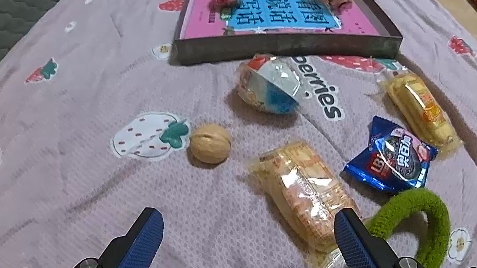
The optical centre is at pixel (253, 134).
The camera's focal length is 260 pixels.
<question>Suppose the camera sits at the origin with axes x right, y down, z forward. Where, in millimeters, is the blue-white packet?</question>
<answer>(16, -43, 217)</answer>
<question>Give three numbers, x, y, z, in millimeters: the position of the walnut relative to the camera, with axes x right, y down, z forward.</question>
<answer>(-33, 2, 208)</answer>
